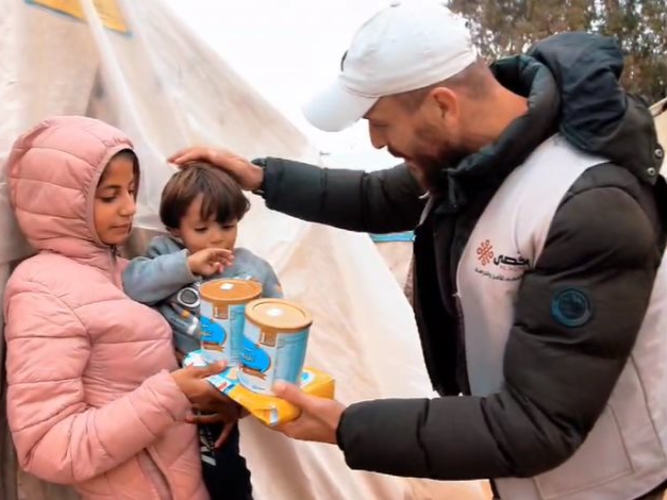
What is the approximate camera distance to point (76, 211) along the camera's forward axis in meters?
1.84

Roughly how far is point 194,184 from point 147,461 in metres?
0.75

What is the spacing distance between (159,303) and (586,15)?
1953 cm

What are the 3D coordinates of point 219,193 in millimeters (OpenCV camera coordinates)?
(-314, -157, 2103)

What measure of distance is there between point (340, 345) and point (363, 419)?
1.61 metres

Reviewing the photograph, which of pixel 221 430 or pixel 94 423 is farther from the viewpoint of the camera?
pixel 221 430

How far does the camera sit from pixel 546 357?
1475mm

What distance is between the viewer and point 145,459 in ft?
6.29

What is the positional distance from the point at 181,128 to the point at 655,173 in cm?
161

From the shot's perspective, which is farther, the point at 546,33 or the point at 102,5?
the point at 546,33

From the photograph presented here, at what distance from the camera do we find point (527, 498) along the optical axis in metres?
1.75

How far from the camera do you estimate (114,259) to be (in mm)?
2088

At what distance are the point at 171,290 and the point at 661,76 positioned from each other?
20.2m

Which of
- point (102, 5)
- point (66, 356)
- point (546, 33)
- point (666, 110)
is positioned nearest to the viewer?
point (66, 356)

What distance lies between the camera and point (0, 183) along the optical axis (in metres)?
1.97

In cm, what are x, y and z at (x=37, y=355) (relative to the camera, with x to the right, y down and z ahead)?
(-67, 24, 169)

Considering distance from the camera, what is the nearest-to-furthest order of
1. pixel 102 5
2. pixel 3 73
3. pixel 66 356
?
pixel 66 356, pixel 3 73, pixel 102 5

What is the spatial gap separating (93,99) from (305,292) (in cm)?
116

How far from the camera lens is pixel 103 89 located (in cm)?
242

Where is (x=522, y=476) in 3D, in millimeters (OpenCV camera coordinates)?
(377, 452, 1564)

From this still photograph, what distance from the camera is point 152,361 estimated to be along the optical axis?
6.26ft

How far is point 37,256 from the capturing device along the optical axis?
73.6 inches

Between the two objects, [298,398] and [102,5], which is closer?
[298,398]
